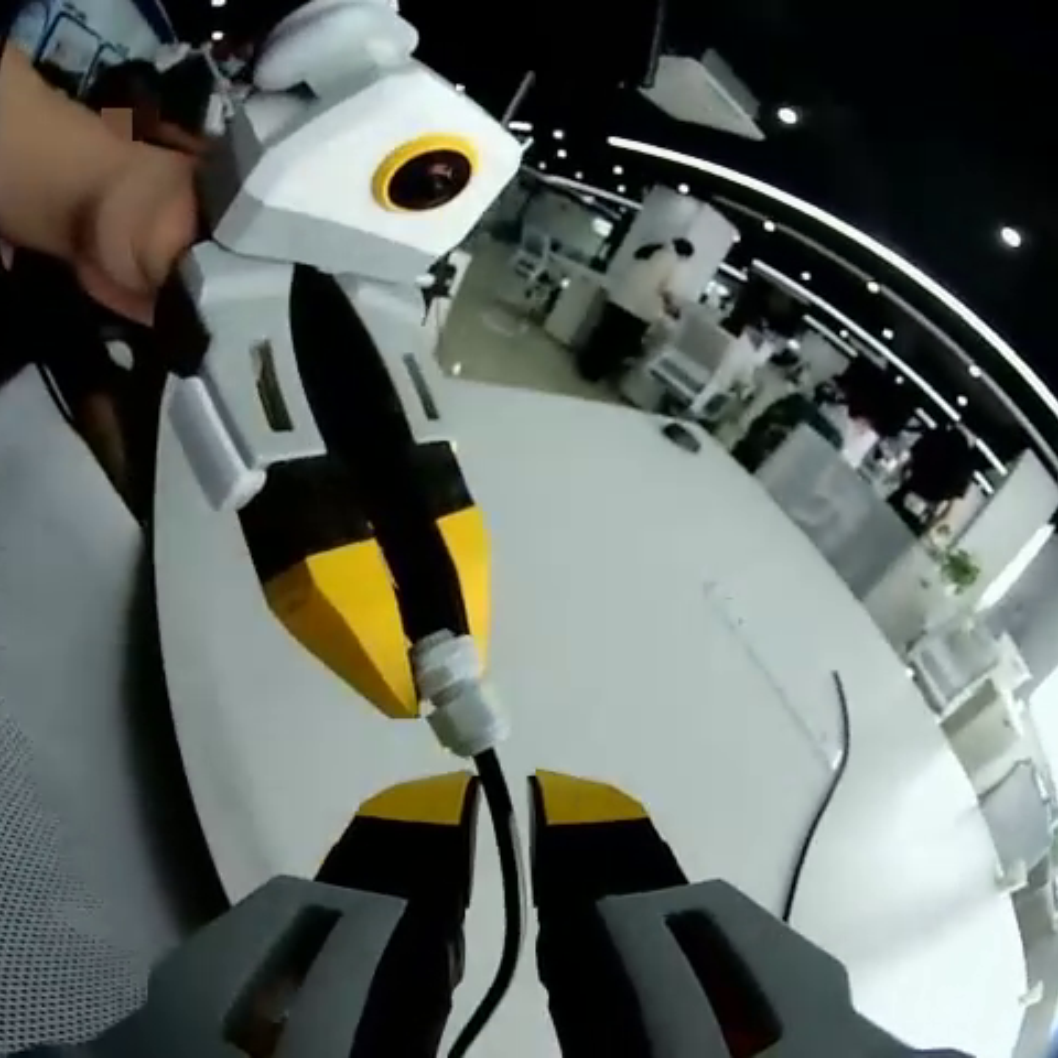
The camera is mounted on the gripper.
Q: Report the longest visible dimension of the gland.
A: about 32 millimetres
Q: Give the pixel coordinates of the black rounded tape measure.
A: I can't see the black rounded tape measure here.
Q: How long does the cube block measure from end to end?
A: I don't see the cube block anywhere in the frame.
